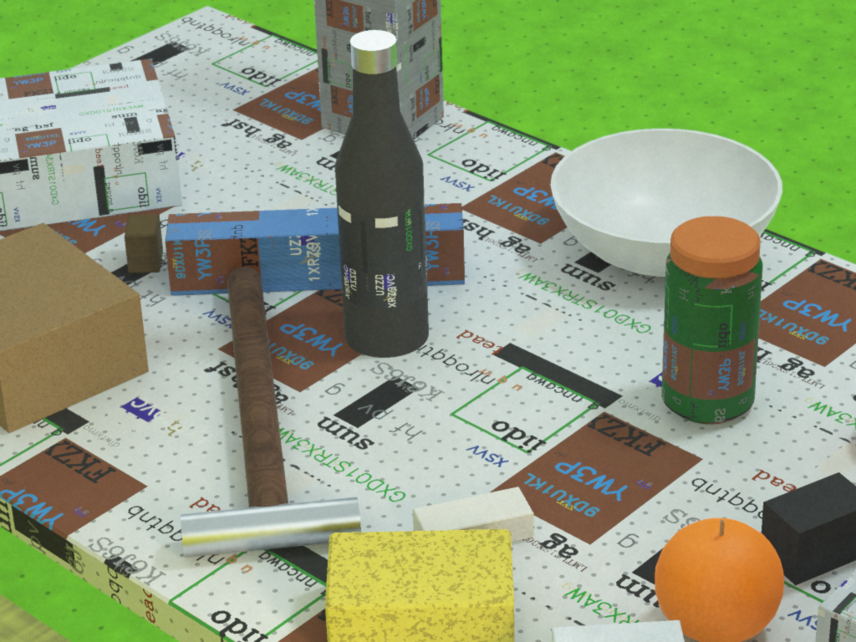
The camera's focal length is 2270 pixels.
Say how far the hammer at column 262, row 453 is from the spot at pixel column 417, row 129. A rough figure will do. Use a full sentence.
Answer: As the crow flies, the hammer at column 262, row 453 to the spot at pixel column 417, row 129 is 47 centimetres.
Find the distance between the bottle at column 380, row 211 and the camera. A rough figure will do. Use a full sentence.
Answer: Along the camera's viewing axis, the bottle at column 380, row 211 is 152 centimetres out.
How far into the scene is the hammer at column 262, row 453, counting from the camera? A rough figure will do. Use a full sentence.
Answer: The distance between the lens and the hammer at column 262, row 453 is 146 centimetres.
